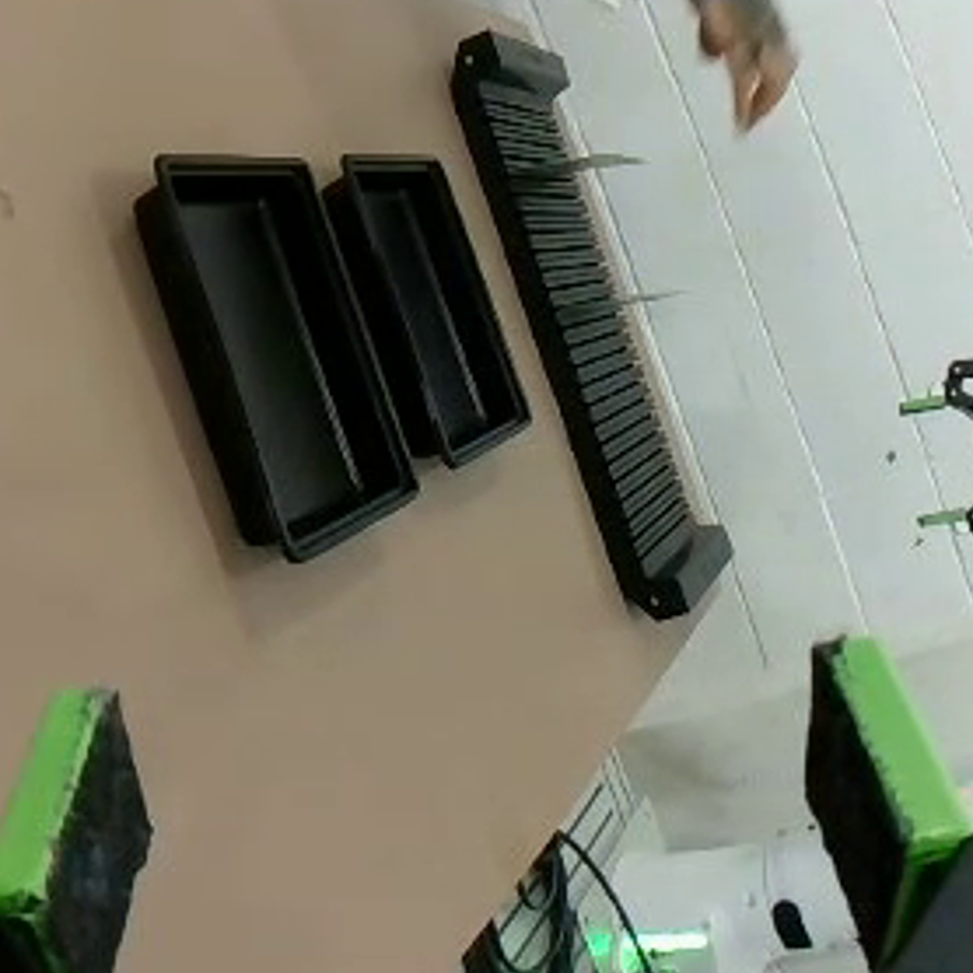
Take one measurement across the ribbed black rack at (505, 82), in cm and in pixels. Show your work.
Real size ~ 47.4 cm
Edge pixels: (491, 38), (689, 606)
Size in the image = sqrt((689 - 491)**2 + (606 - 38)**2) = 602 px
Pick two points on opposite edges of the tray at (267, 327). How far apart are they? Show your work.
Real size ~ 18.9 cm
Edge pixels: (209, 160), (341, 540)
Size in the image = sqrt((341 - 209)**2 + (540 - 160)**2) = 402 px
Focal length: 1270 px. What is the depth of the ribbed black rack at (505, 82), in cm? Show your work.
Distance from the camera = focal length * real size / size in the image = 1270 * 47.4 / 602 = 100.0 cm
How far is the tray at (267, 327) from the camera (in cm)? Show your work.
Distance from the camera = focal length * real size / size in the image = 1270 * 18.9 / 402 = 59.7 cm
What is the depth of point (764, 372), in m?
2.130
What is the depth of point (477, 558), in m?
0.756
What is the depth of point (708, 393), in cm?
217.0
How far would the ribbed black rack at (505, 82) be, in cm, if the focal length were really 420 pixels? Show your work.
Distance from the camera = focal length * real size / size in the image = 420 * 47.4 / 602 = 33.1 cm
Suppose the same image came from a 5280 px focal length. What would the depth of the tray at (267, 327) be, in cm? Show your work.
Distance from the camera = focal length * real size / size in the image = 5280 * 18.9 / 402 = 248.2 cm
